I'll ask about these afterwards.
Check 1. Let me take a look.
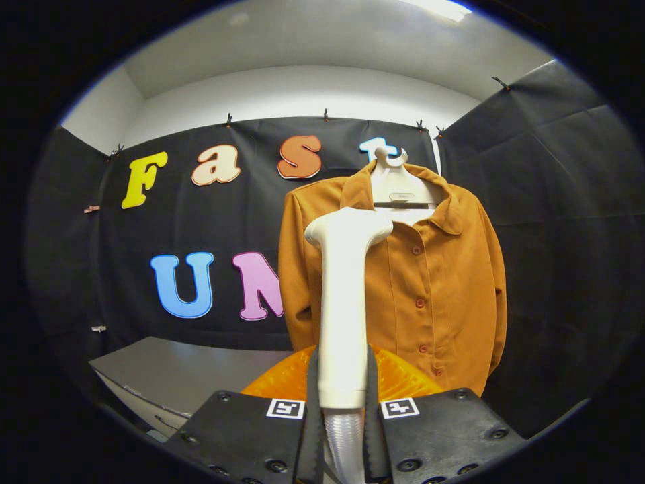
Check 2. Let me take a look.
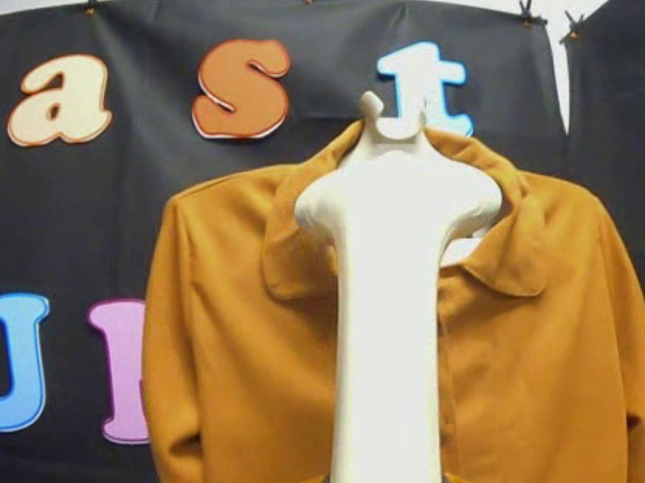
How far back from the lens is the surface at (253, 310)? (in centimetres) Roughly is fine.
38 cm
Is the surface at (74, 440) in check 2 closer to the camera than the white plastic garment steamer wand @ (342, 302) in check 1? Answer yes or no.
No
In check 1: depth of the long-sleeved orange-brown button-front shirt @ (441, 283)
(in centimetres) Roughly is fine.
33 cm
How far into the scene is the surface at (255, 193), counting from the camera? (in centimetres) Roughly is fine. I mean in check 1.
91 cm
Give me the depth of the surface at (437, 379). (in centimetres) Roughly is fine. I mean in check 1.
28 cm
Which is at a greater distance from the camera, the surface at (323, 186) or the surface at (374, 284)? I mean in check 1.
The surface at (323, 186)
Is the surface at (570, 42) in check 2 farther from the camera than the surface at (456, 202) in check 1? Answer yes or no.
Yes
